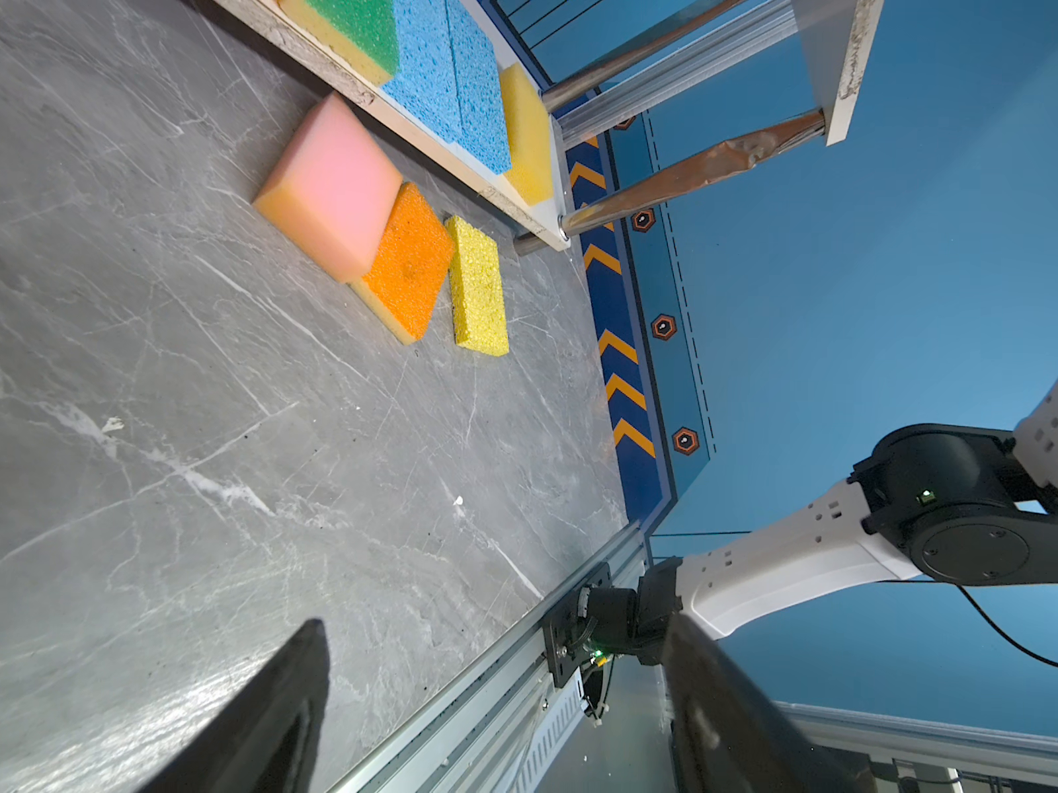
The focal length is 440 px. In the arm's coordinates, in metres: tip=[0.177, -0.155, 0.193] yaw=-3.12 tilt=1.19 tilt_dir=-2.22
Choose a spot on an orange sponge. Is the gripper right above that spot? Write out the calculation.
Orange sponge: pixel (398, 290)
Going straight down, the gripper lands at: (121, 607)
Gap right in the picture ≈ 0.120 m
Gap up in the picture ≈ 0.197 m
Picture right, in the arm's axes = (cos(yaw), sin(yaw)) = (cos(-3.12), sin(-3.12)) = (-1.000, -0.022)
Picture up, in the arm's axes = (-sin(yaw), cos(yaw)) = (0.022, -1.000)
Move = gap right * picture right + gap up * picture up = 0.120 * (-1.000, -0.022) + 0.197 * (0.022, -1.000) = (-0.116, -0.200) m
Goal = tip + move = (0.177, -0.155) + (-0.116, -0.200) = (0.061, -0.355) m
Distance to move = sqrt((-0.116)^2 + (-0.200)^2) = 0.231 m
Lined up (within 0.02 m)? 0.231 >= 0.02, so no
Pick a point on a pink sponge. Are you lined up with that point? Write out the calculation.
Pink sponge: pixel (327, 196)
Going straight down, the gripper lands at: (121, 607)
Gap right in the picture ≈ 0.046 m
Gap up in the picture ≈ 0.219 m
Picture right, in the arm's axes = (cos(yaw), sin(yaw)) = (cos(-3.12), sin(-3.12)) = (-1.000, -0.022)
Picture up, in the arm's axes = (-sin(yaw), cos(yaw)) = (0.022, -1.000)
Move = gap right * picture right + gap up * picture up = 0.046 * (-1.000, -0.022) + 0.219 * (0.022, -1.000) = (-0.041, -0.220) m
Goal = tip + move = (0.177, -0.155) + (-0.041, -0.220) = (0.136, -0.375) m
Distance to move = sqrt((-0.041)^2 + (-0.220)^2) = 0.224 m
Lined up (within 0.02 m)? 0.224 >= 0.02, so no
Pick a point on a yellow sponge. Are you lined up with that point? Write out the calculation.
Yellow sponge: pixel (473, 268)
Going straight down, the gripper lands at: (121, 607)
Gap right in the picture ≈ 0.221 m
Gap up in the picture ≈ 0.274 m
Picture right, in the arm's axes = (cos(yaw), sin(yaw)) = (cos(-3.12), sin(-3.12)) = (-1.000, -0.022)
Picture up, in the arm's axes = (-sin(yaw), cos(yaw)) = (0.022, -1.000)
Move = gap right * picture right + gap up * picture up = 0.221 * (-1.000, -0.022) + 0.274 * (0.022, -1.000) = (-0.215, -0.279) m
Goal = tip + move = (0.177, -0.155) + (-0.215, -0.279) = (-0.038, -0.434) m
Distance to move = sqrt((-0.215)^2 + (-0.279)^2) = 0.352 m
Lined up (within 0.02 m)? 0.352 >= 0.02, so no
